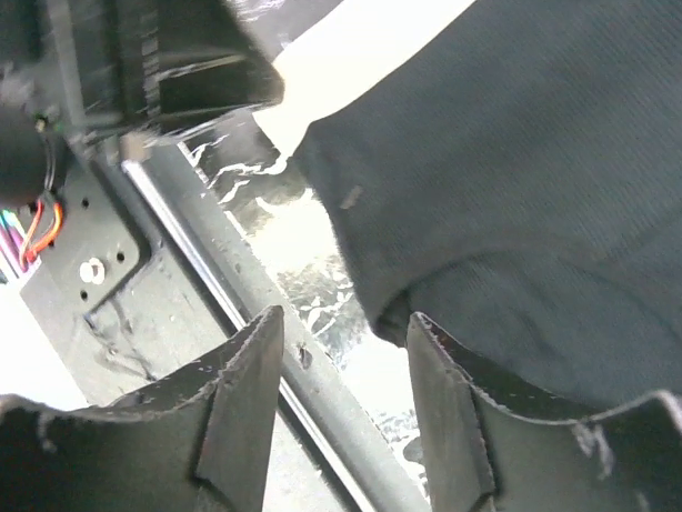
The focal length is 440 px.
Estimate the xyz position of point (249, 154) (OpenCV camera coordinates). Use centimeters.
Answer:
(-4.8, -5.3, 23.1)

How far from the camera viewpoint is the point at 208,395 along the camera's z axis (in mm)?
78

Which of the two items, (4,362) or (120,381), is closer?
(120,381)

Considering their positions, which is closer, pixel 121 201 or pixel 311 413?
pixel 311 413

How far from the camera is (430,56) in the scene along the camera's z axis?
0.20 meters

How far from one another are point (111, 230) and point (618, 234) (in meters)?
0.26

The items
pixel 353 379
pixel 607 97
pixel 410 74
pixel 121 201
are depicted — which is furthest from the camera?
pixel 121 201

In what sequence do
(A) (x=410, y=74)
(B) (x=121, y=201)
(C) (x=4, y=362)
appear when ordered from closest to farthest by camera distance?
1. (A) (x=410, y=74)
2. (B) (x=121, y=201)
3. (C) (x=4, y=362)

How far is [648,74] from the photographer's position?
16.8 cm

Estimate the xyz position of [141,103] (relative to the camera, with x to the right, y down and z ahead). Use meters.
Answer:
(-0.059, -0.045, 0.129)

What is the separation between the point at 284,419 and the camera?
0.24 metres

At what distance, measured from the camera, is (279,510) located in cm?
24.3

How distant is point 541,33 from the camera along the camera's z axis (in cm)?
17.9

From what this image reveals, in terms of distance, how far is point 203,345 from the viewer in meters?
0.25

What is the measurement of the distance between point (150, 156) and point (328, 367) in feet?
0.53

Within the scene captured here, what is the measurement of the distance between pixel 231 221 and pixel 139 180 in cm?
7.0

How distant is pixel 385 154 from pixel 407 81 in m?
0.03

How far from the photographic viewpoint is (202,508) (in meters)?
0.07

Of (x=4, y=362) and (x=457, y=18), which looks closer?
(x=457, y=18)

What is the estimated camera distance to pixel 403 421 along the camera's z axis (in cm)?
21.6

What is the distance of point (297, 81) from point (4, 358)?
0.29 m

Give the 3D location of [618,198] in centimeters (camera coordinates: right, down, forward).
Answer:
(11.3, -2.4, 17.5)

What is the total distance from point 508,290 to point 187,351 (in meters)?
0.18
